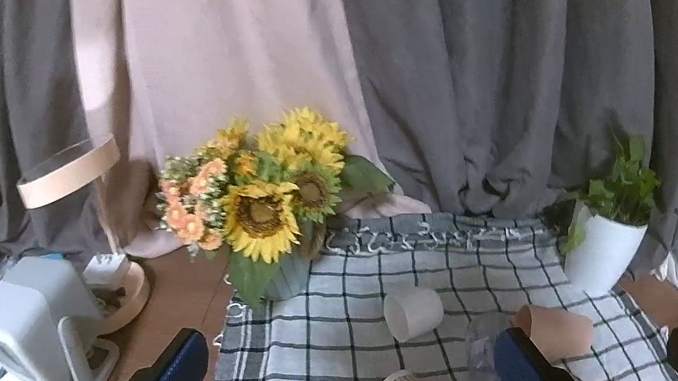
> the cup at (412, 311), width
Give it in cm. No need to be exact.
8 cm
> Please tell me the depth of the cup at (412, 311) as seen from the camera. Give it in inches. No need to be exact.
17 in
